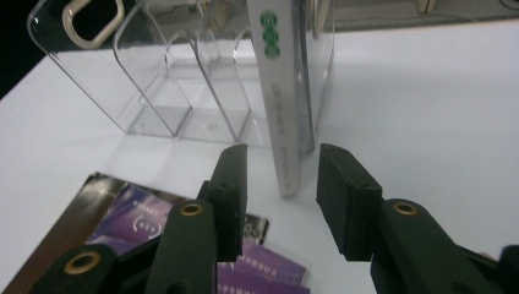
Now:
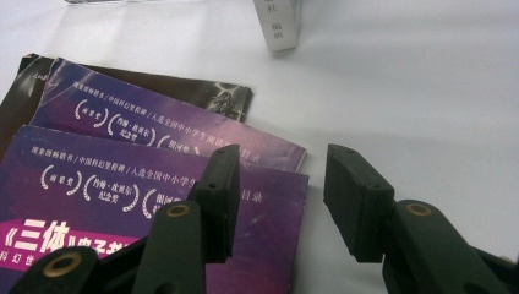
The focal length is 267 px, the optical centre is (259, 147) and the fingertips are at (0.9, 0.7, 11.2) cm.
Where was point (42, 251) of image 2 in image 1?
out of view
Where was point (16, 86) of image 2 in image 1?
[81, 197]
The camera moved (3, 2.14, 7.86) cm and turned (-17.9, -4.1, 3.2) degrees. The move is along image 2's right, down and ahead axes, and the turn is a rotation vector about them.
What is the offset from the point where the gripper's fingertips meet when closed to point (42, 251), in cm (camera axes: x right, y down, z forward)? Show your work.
In image 1: out of view, so can't triangulate
Depth: about 14.1 cm
Right of the camera: about -11.6 cm
Down from the camera: about 5.6 cm
Offset = (right, down, depth) - fingertips = (-11.6, 5.6, 14.1) - (0.9, 0.7, 11.2) = (-12.5, 4.9, 2.9) cm
Between the fingers? no
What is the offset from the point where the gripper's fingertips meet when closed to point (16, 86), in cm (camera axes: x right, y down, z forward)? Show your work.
In image 1: (81, 197)
Lens distortion: small
Without the rotation = (81, 197) rotated by (17.9, 4.1, -3.2) degrees = (110, 121)
Shift in x = 110 - 16 = 94 px
Pixels from centre = 110 - 259 = -149 px
Depth = (focal length * move right - pixels from centre * move ahead) / shift = (267 * 3 - (-149) * 7.86) / 94 = (801 - (-1171.14)) / 94 = 1972.14 / 94 = 21.0 cm
Right of the camera: about -19.3 cm
Down from the camera: about -4.9 cm
Offset = (right, down, depth) - fingertips = (-19.3, -4.9, 21.0) - (0.9, 0.7, 11.2) = (-20.2, -5.6, 9.8) cm
Between the fingers? no
